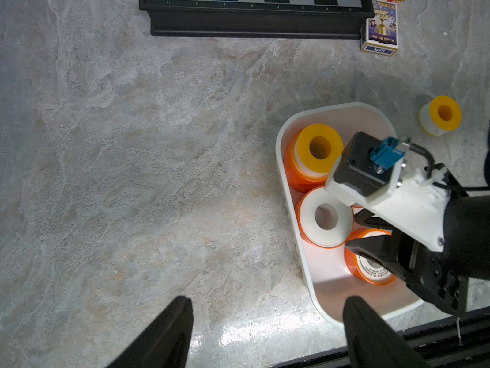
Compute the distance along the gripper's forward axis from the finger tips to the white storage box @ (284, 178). 0.162 m.
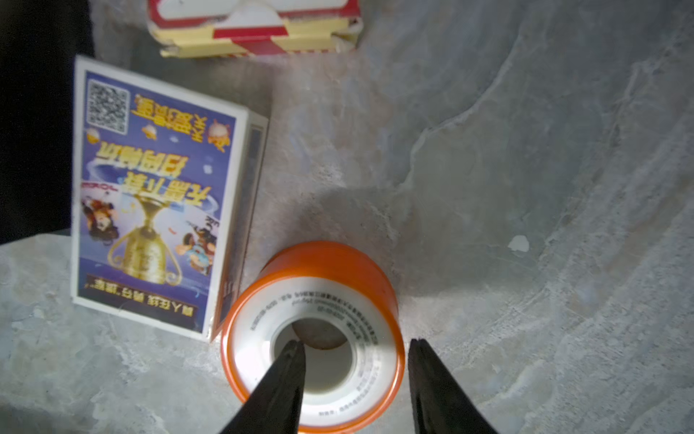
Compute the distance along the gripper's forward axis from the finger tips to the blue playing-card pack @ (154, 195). 0.022 m.
